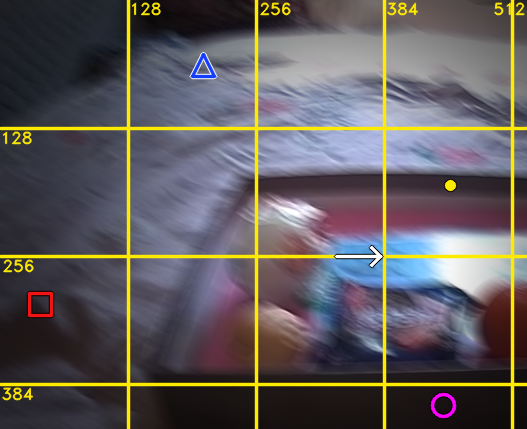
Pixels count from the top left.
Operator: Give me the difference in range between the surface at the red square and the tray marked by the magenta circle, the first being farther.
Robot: 4.4 in
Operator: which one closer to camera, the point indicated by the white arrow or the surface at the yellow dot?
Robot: the point indicated by the white arrow
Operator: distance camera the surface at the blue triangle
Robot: 40.9 in
